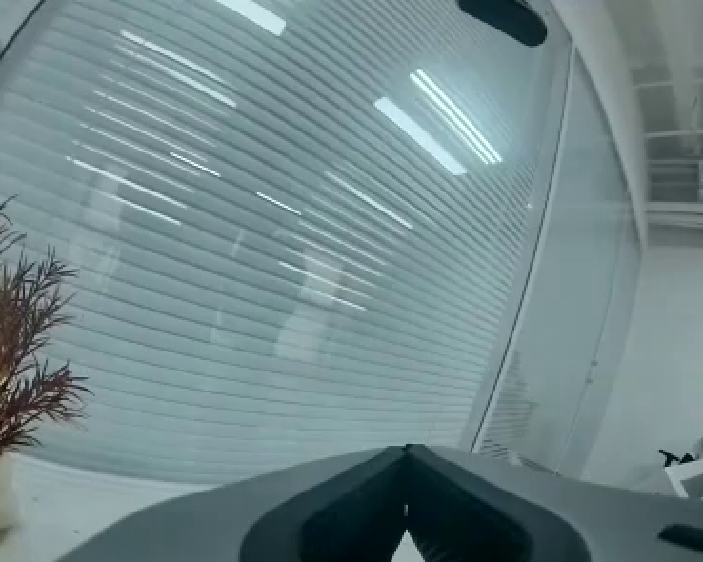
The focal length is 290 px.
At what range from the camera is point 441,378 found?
57.0cm

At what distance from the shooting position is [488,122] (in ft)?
1.85

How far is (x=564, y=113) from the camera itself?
2.357 feet

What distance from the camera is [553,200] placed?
0.71 m

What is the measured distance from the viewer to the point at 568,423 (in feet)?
3.29

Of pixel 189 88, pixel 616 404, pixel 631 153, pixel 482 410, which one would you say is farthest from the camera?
pixel 616 404

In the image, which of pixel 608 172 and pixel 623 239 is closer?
pixel 608 172

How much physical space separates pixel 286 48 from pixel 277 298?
0.36 m

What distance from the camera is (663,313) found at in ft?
4.55

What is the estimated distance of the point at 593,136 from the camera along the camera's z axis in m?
0.88

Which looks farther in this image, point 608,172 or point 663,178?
point 663,178

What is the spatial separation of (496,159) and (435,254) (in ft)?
0.98

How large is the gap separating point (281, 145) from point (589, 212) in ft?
3.74

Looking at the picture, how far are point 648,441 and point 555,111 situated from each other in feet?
7.36

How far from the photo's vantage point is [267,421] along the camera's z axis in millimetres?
399

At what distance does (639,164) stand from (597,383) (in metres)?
1.60

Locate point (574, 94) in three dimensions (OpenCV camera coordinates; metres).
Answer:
(0.798, -0.732, 0.776)

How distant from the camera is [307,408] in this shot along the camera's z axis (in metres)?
0.43

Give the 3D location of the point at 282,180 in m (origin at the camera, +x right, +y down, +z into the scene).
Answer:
(-0.095, -0.136, 0.385)

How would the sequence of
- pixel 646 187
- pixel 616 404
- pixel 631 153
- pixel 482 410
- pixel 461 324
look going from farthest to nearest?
pixel 646 187
pixel 616 404
pixel 631 153
pixel 482 410
pixel 461 324

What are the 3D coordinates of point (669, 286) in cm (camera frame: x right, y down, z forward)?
(244.6, 0.4, 141.3)

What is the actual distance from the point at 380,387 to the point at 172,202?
0.42 meters

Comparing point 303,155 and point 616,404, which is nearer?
point 303,155
